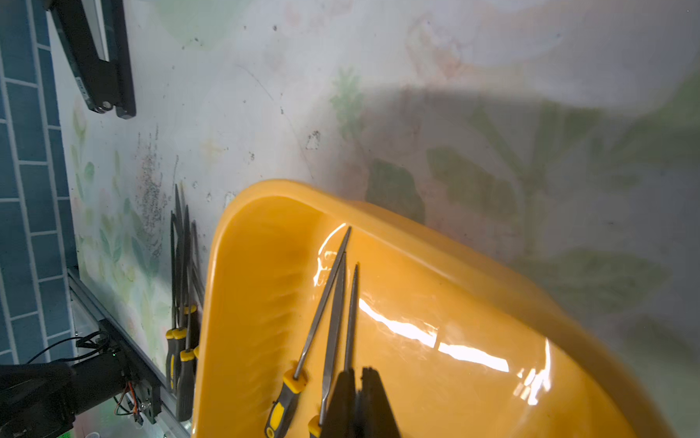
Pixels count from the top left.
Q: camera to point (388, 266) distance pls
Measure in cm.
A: Approximately 14.5 centimetres
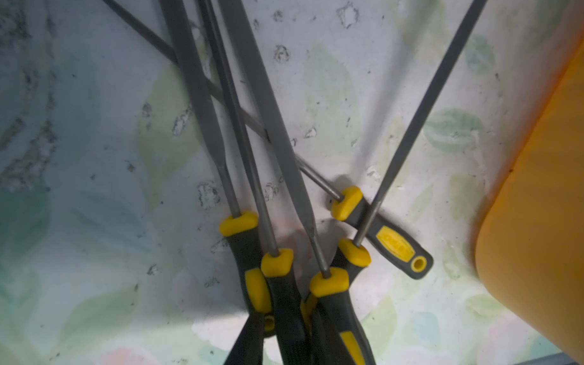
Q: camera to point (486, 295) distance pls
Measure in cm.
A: Approximately 13.7 centimetres
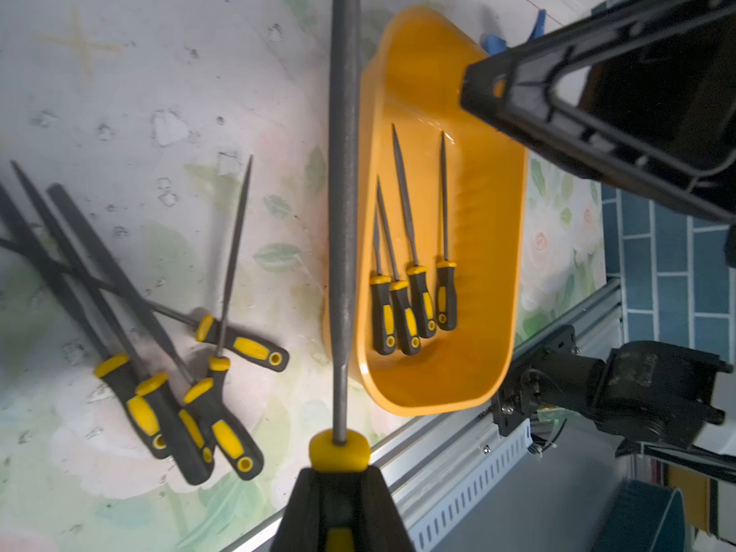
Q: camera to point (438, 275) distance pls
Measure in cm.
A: Approximately 29.9 centimetres
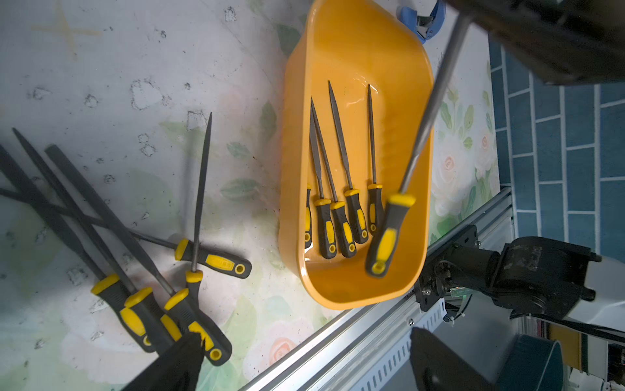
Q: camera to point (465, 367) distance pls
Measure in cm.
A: Approximately 6.7 centimetres
